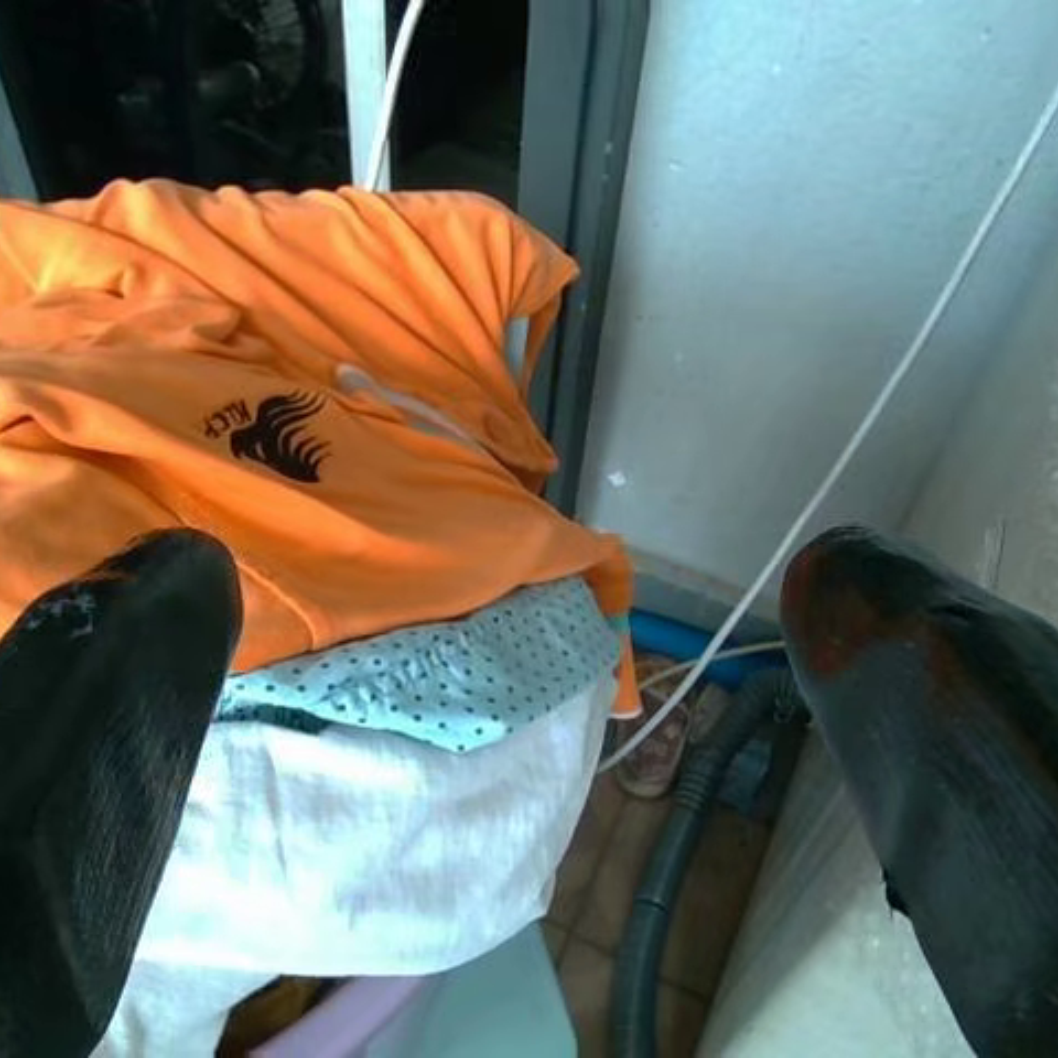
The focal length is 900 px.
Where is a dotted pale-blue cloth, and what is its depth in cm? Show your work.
Position in the image: (435, 673)
Edges: (403, 629), (438, 748)
Span in pixels = √((438 - 403)² + (748 - 629)²) = 124 px
Real span ≈ 3.1 cm
Distance from the camera = focal length × real span / span in pixels = 900 × 3.1 / 124 = 22.5 cm
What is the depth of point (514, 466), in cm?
43.5
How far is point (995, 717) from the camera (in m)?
0.066
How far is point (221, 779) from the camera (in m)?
0.190
